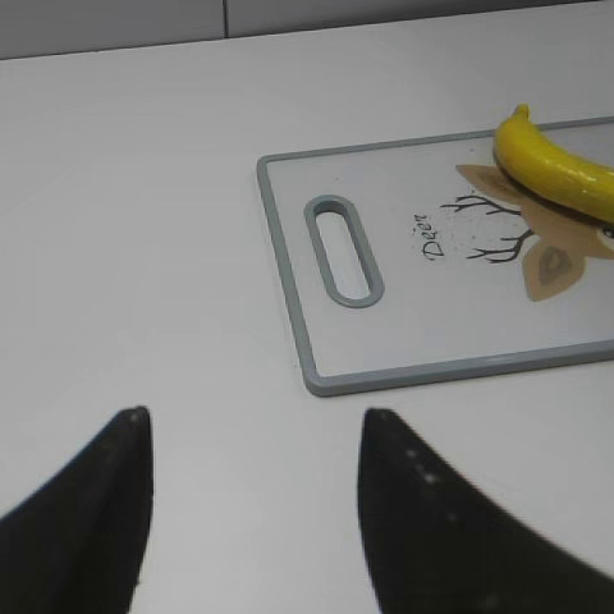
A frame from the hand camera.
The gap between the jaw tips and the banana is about 40.8 cm.
